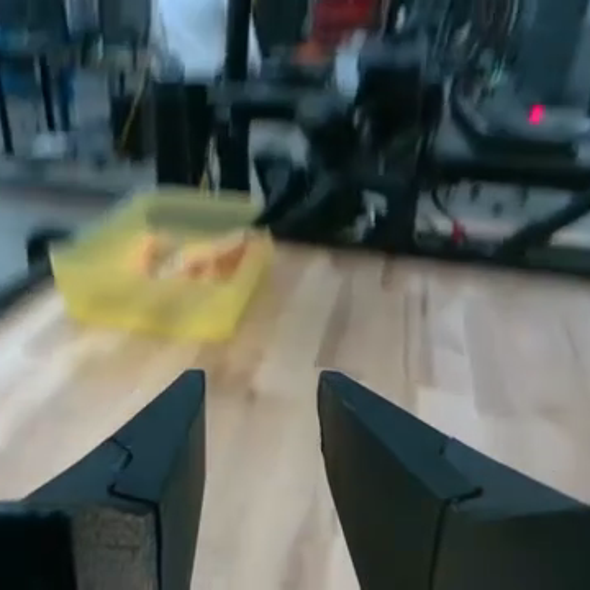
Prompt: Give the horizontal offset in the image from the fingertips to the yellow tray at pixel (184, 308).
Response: left: 40 mm

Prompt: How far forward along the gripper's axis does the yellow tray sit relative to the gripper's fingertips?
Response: 356 mm

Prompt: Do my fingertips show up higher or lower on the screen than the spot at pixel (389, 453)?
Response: higher

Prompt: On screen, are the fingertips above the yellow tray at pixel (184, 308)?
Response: no

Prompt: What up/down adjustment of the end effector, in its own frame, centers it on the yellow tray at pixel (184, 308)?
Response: down: 118 mm

